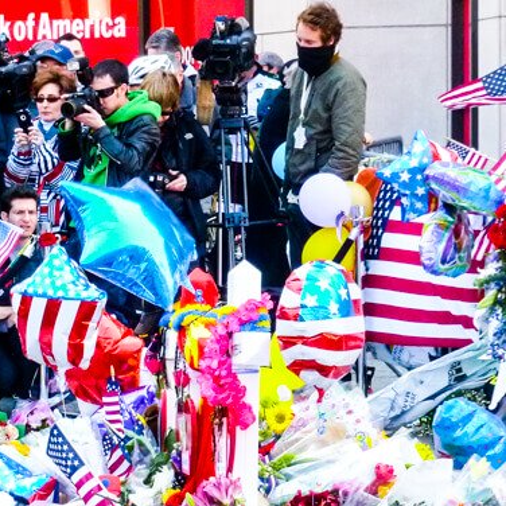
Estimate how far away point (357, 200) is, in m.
16.138
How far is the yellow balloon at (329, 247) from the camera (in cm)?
1603.9
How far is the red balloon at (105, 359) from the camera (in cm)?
1310.0
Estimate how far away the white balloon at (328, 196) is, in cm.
1601.1
